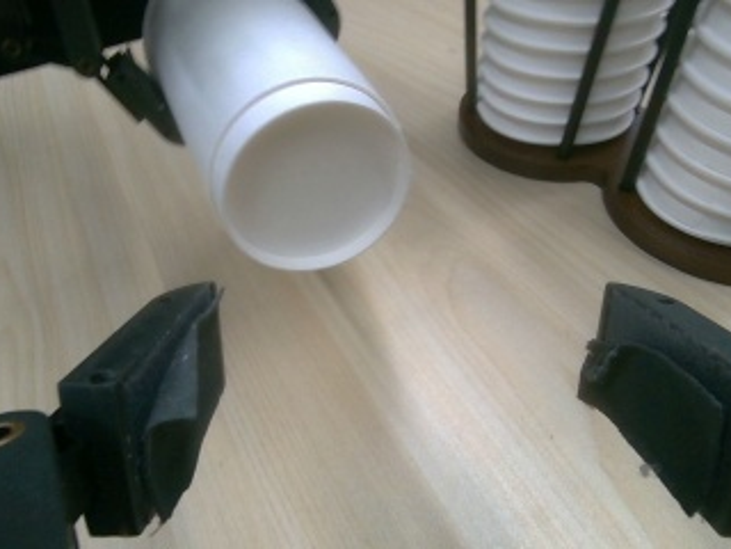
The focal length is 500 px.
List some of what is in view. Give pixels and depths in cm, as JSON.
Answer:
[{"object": "cup", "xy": [279, 126], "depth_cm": 13.5}]

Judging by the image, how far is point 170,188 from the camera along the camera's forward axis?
0.278 m

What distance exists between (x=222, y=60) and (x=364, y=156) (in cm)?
5.2

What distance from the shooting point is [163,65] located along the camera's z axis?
0.178 m

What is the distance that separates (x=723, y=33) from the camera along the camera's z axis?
17.8cm

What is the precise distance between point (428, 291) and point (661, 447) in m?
0.147

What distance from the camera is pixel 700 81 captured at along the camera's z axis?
0.623 feet

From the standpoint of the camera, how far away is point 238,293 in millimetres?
223

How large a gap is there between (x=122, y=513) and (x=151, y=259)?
0.639ft

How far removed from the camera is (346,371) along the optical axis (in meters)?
0.194

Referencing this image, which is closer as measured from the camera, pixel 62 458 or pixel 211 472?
pixel 62 458

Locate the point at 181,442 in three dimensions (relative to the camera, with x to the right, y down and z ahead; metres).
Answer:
(-0.024, 0.022, 0.066)

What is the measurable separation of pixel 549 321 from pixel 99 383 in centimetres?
18.2

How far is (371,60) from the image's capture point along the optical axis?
37.7 centimetres

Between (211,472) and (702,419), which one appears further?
(211,472)

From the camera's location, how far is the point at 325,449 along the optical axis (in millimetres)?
173

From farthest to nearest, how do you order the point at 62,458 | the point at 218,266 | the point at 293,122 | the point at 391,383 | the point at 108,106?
1. the point at 108,106
2. the point at 218,266
3. the point at 391,383
4. the point at 293,122
5. the point at 62,458

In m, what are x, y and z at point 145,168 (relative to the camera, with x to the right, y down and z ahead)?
(-0.130, -0.063, 0.292)
